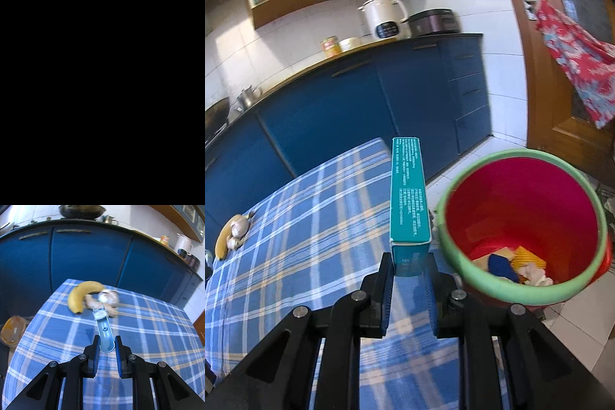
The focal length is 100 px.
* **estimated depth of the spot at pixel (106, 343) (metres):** 0.118
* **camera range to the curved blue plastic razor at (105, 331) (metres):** 0.128
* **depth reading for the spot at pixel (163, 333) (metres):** 0.221
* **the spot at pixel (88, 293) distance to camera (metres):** 0.281
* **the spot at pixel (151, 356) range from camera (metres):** 0.164
